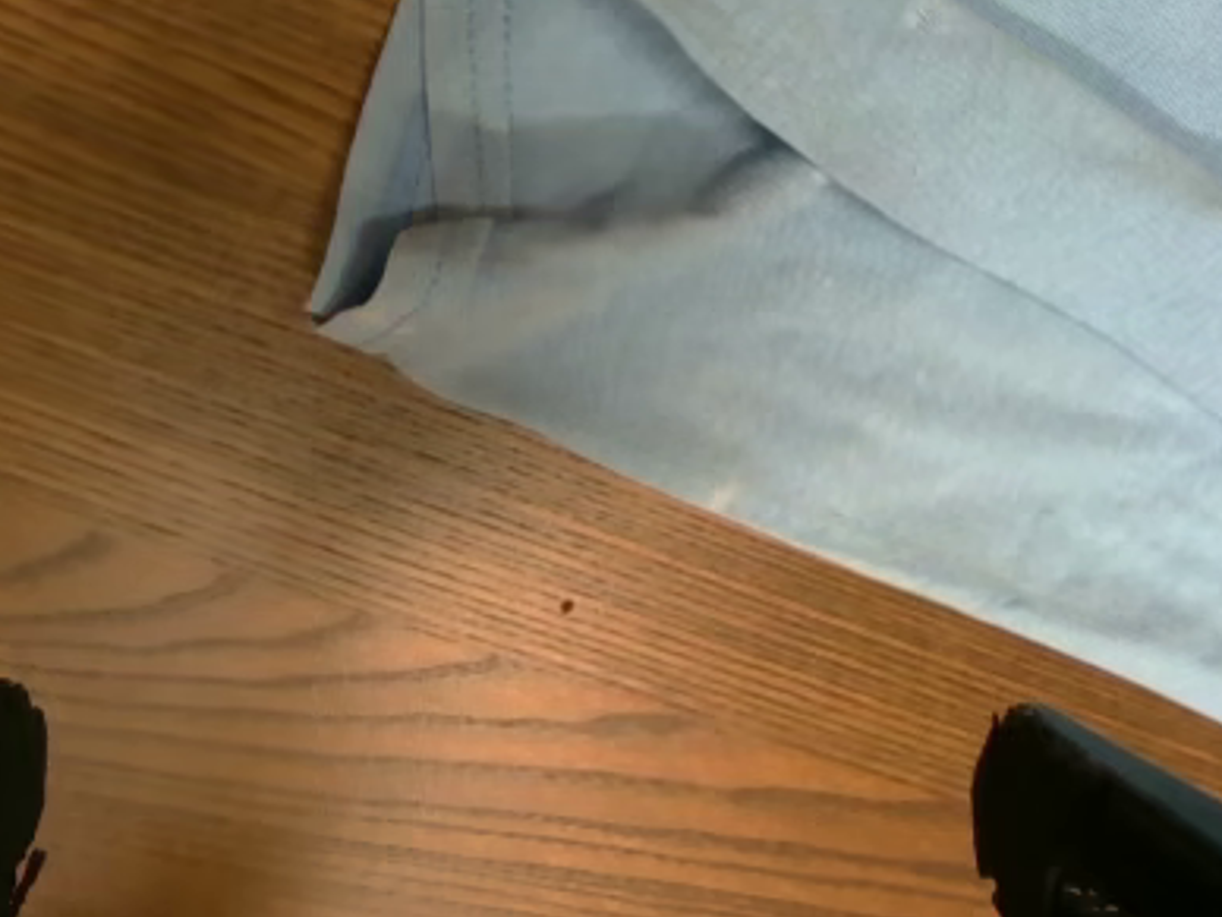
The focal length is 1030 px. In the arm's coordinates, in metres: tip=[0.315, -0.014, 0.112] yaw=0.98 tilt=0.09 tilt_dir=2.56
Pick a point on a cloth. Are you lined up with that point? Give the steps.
Cloth: at (930, 171)
Where the gripper would land: (513, 340)
Gap right in the image ~ 0.078 m
Gap up in the image ~ 0.034 m
Image right, in the arm's axes = (cos(yaw), sin(yaw)) = (cos(0.98), sin(0.98)) = (0.557, 0.830)
Image up, in the arm's axes = (-sin(yaw), cos(yaw)) = (-0.830, 0.557)
Move = gap right * image right + gap up * image up = 0.078 * (0.557, 0.830) + 0.034 * (-0.830, 0.557) = (0.015, 0.084) m
Goal = tip + move = (0.315, -0.014) + (0.015, 0.084) = (0.330, 0.070) m
Length of the move = sqrt(0.015**2 + 0.084**2) = 0.085 m
Lined up (within 0.02 m)? 0.085 >= 0.02, so no
